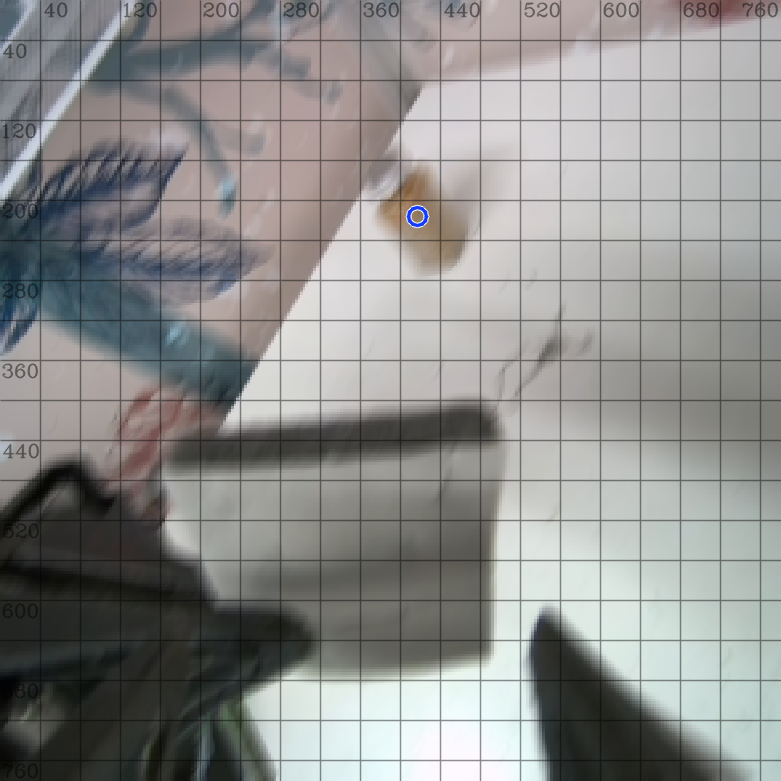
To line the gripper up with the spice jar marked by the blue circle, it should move 5.1 cm right and 3.7 cm up.
